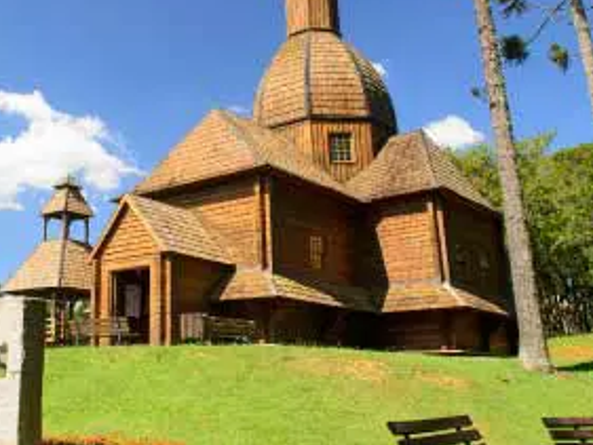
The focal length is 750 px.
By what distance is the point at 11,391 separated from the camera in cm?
1248

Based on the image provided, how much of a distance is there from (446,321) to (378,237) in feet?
13.2

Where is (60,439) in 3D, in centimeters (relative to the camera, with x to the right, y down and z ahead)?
(-437, 397, 1370)

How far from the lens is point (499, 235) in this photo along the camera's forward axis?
37.0 m

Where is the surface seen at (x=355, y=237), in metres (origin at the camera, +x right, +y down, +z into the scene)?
(2.13, 0.49, 32.02)

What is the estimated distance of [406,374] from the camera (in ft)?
65.9

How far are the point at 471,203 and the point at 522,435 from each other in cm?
1743

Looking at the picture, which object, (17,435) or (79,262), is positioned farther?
(79,262)

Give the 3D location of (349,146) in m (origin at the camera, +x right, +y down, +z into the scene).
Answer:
(2.07, -3.39, 33.76)

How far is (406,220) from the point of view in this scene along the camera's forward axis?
31.1 metres

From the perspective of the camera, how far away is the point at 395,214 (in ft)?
103

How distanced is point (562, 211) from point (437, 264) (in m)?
22.0

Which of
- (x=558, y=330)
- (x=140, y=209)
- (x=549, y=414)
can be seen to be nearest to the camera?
(x=549, y=414)

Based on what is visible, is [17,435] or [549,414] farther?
[549,414]

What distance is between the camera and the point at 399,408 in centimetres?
1752

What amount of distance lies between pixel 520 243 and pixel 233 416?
11835mm

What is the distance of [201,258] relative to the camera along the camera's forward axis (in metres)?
25.1

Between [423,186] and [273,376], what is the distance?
13.5m

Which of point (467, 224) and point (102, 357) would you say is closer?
point (102, 357)

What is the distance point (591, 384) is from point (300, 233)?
34.7 feet

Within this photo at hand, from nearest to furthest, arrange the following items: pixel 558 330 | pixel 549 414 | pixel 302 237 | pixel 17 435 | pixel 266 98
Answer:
pixel 17 435 < pixel 549 414 < pixel 302 237 < pixel 266 98 < pixel 558 330

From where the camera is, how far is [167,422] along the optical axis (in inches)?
621

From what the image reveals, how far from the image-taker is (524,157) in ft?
182
